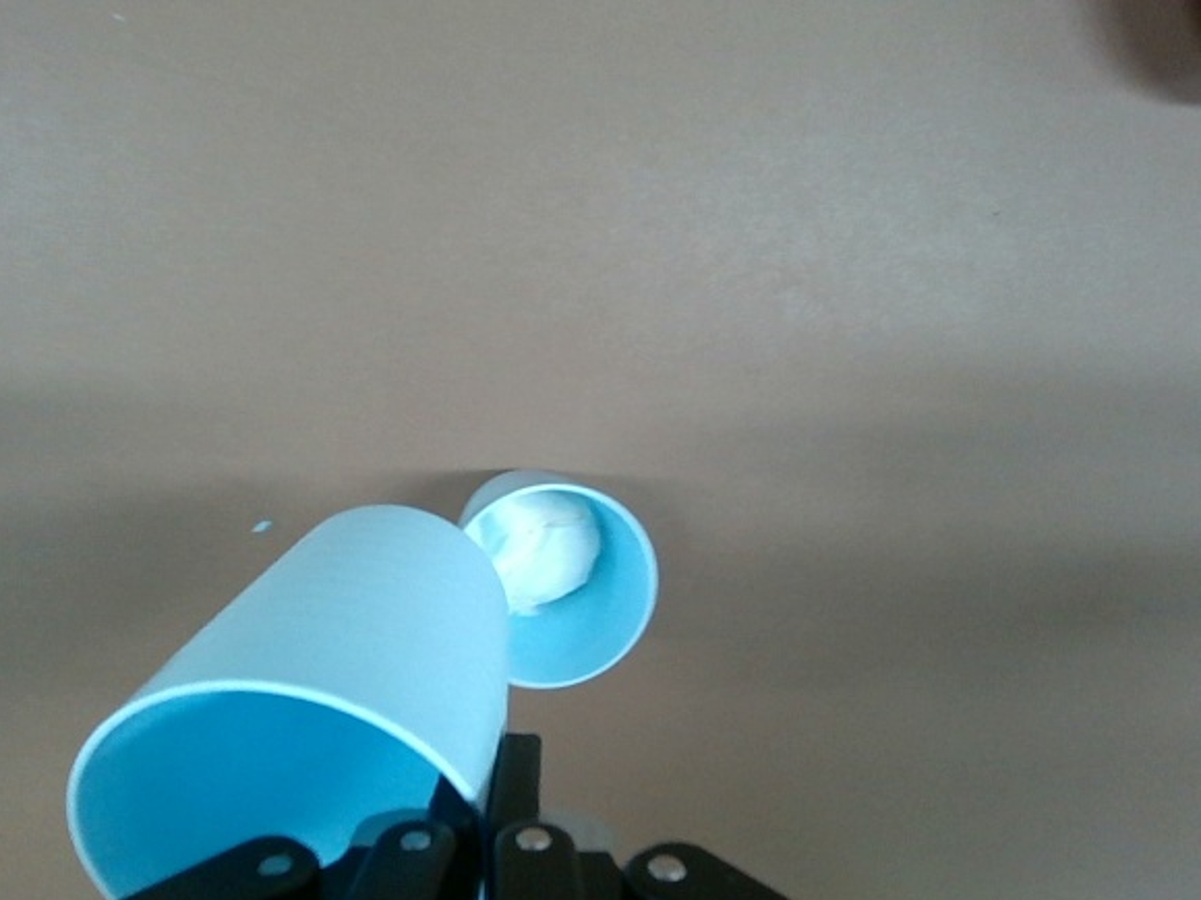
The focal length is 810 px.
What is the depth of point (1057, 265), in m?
0.37
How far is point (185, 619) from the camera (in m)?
0.35
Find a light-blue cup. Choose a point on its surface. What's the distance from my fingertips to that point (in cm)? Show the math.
Where the fingertips would meet: at (494, 808), depth ≈ 16.4 cm
Light-blue cup: at (375, 687), depth ≈ 12.3 cm
Ahead = object depth - fingertip depth = 12.3 - 16.4 = -4.1 cm
Right of the fingertips ≈ -1.6 cm
Down from the fingertips ≈ -3.4 cm
Total distance = √(ahead² + right² + down²) = √((-4.1)² + (-1.6)² + (-3.4)²) = 5.6 cm
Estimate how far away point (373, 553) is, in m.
0.16
